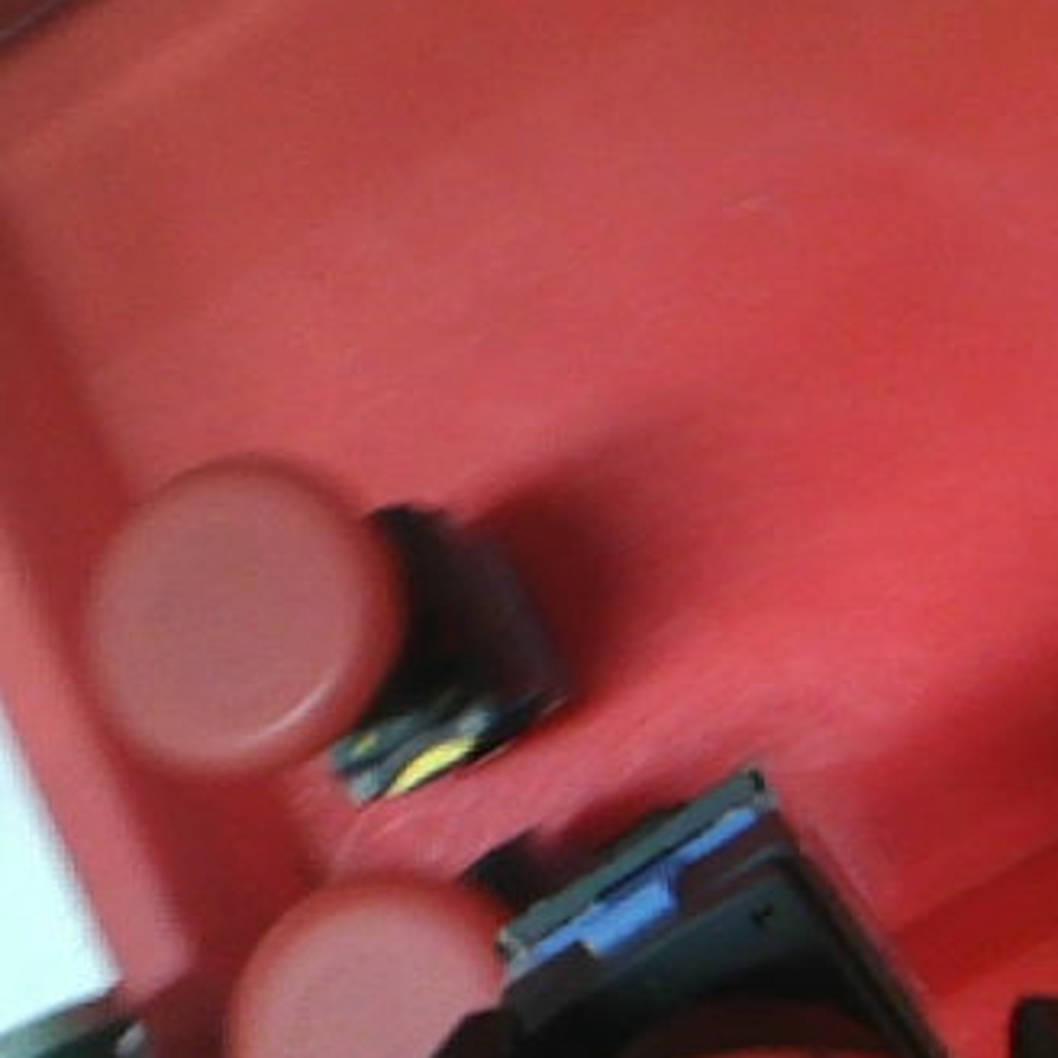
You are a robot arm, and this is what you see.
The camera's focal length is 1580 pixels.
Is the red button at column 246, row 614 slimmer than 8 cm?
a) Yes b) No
a
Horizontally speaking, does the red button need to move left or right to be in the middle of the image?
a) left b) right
b
